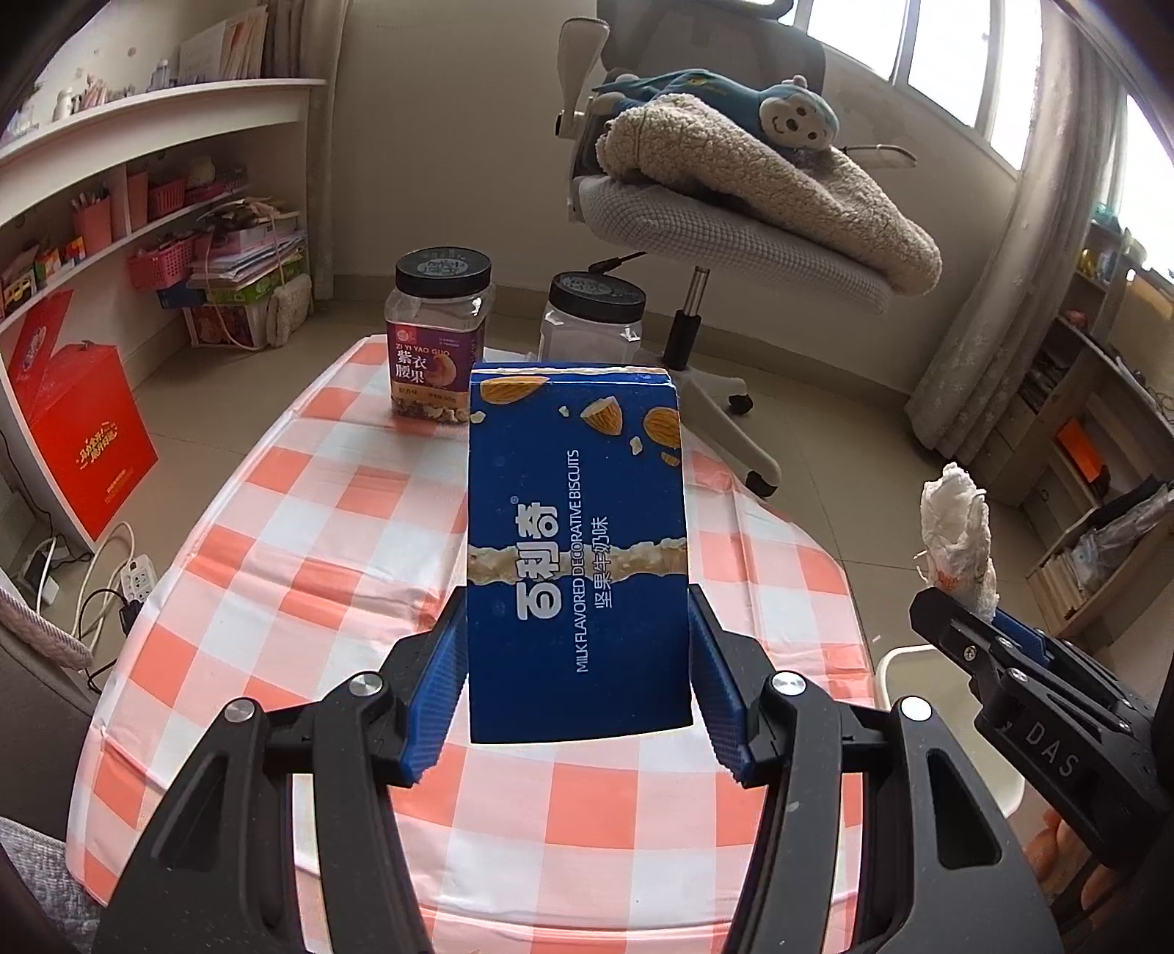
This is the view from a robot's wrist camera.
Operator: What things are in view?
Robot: Biscuit box, two jars, table, office chair, plush toy, blanket, shelves, red box, curtains, grippers
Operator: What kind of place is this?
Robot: It is a room in a home, with shelves, windows and a tiled floor.
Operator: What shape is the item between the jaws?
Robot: A rectangular block
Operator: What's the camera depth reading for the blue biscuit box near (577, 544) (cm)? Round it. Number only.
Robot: 11
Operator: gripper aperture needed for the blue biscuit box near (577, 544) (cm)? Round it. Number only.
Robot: 5
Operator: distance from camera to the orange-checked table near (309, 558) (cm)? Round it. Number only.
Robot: 32
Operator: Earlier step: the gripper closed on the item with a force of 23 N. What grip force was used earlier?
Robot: The grip force used earlier was 23 N.
